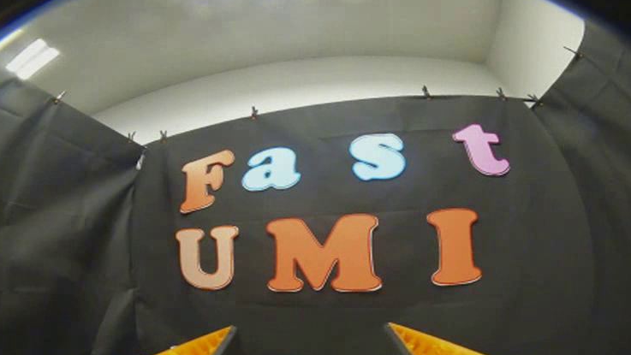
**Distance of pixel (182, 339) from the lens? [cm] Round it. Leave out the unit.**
74

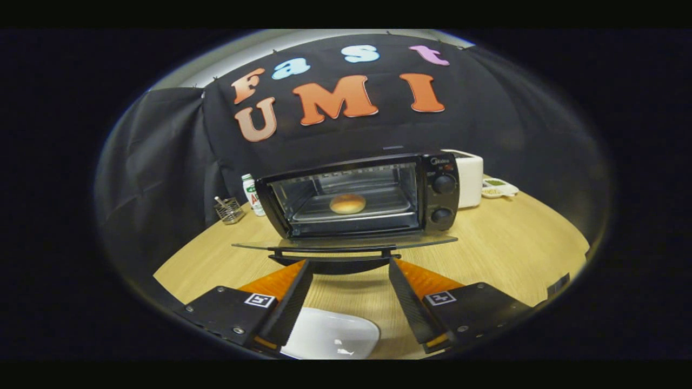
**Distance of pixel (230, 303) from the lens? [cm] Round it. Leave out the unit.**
6

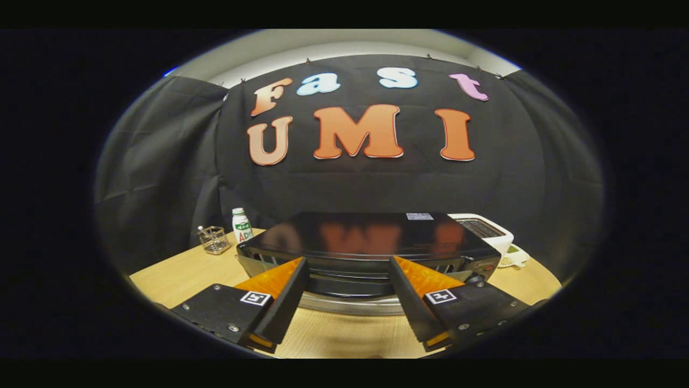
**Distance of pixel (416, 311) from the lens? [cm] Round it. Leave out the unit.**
7

